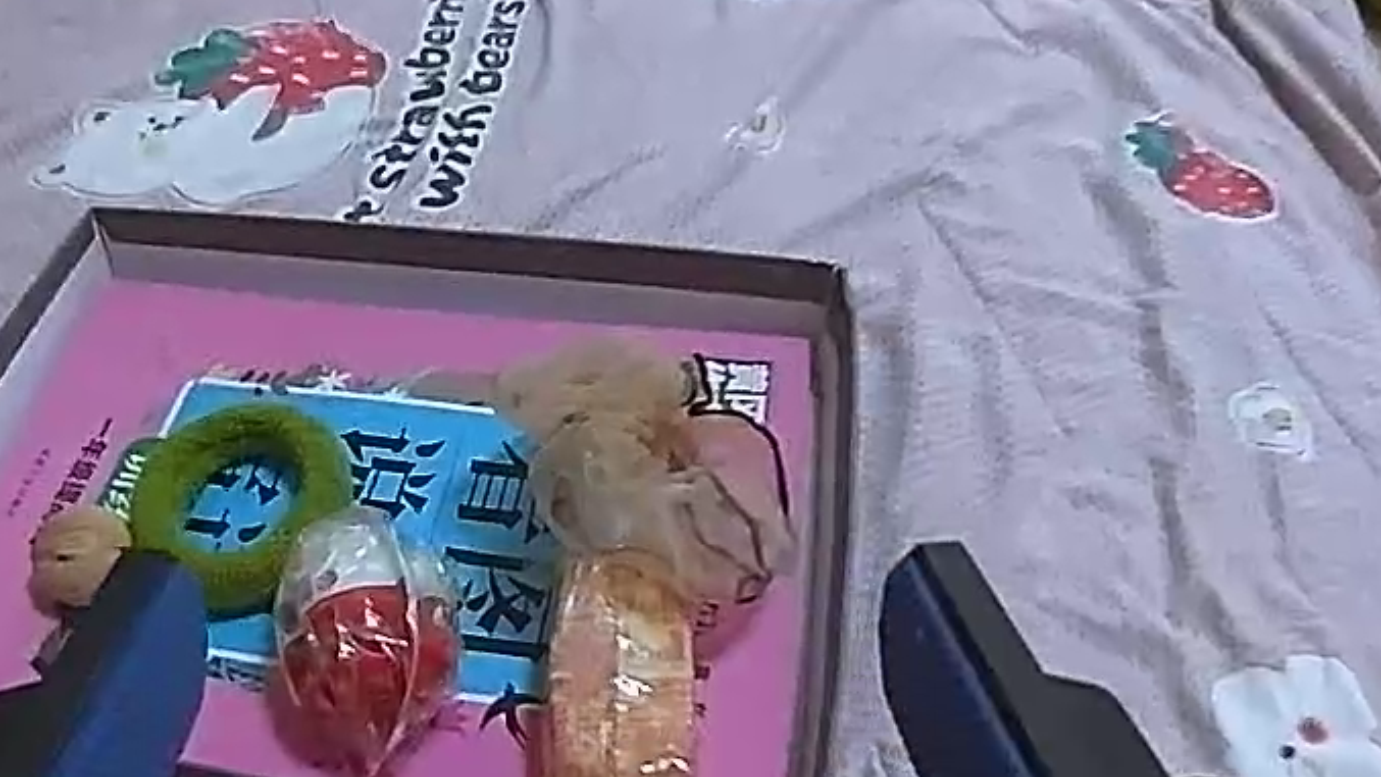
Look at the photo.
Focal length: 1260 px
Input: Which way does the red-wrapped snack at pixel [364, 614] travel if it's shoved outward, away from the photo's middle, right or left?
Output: left
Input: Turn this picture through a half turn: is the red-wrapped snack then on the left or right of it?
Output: right
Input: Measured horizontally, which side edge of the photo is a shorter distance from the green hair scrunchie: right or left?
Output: left
